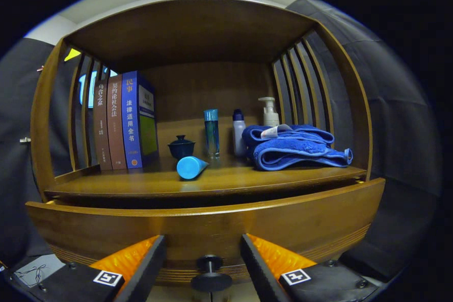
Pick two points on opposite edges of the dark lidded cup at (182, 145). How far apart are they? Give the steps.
True size ≈ 6.3 cm
Opposite edges: (169, 151), (193, 142)
Size in pixels = √((193 - 169)² + (151 - 142)²) = 26 px
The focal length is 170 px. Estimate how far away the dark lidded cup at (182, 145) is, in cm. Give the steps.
Distance = focal length · true size / size in pixels = 170 · 6.3 / 26 = 41.2 cm
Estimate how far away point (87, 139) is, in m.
0.31
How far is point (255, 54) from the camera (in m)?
0.37
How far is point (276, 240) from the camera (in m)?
0.14
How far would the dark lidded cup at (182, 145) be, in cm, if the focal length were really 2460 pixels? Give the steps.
Distance = focal length · true size / size in pixels = 2460 · 6.3 / 26 = 596.1 cm
